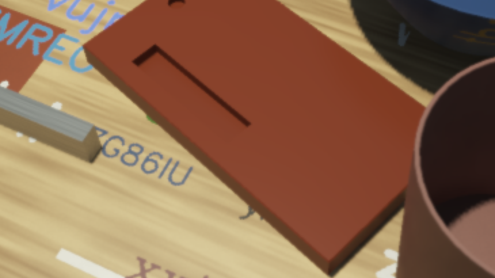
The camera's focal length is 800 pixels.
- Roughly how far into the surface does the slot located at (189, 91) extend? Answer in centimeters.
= 0.5
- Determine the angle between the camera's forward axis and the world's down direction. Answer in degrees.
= 32
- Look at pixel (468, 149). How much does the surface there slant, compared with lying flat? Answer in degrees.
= 86
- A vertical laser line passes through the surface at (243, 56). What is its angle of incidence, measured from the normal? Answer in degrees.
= 0
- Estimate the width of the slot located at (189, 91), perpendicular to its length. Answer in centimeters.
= 1.2
